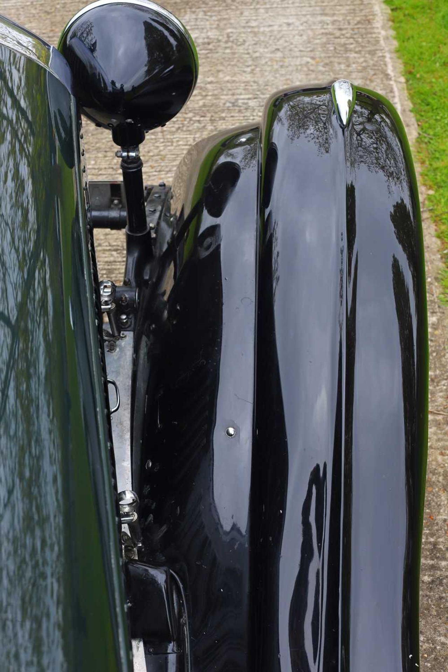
would the chrome fender tip ornament at pixel x=344, y=100 be more than 0.08 feet across

Yep.

How much distance separates the camera from the chrome fender tip ornament at pixel x=344, y=100, in feet? Leave out the unit.

5.6

depth from camera for the chrome linkage joint at pixel x=130, y=515
Report lengths in feet. Leave out the unit.

4.5

